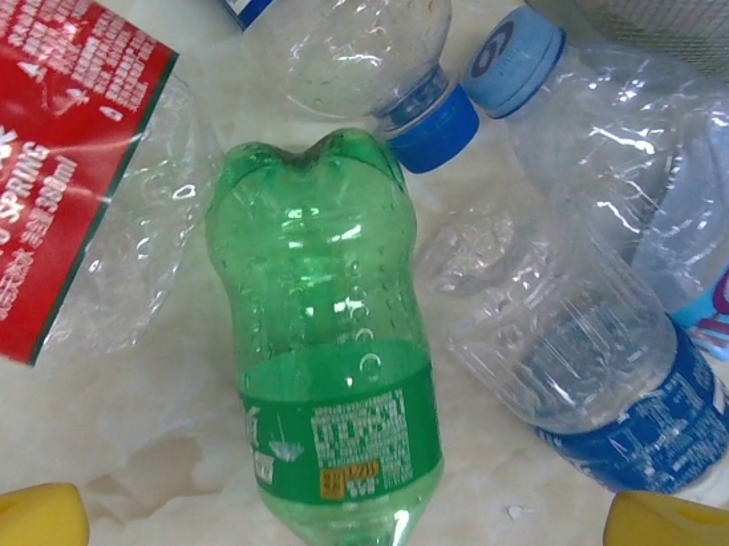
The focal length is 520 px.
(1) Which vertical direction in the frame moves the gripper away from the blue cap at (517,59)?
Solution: Down.
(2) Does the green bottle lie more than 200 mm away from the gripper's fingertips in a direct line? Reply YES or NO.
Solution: NO.
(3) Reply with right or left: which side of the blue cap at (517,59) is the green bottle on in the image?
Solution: Left.
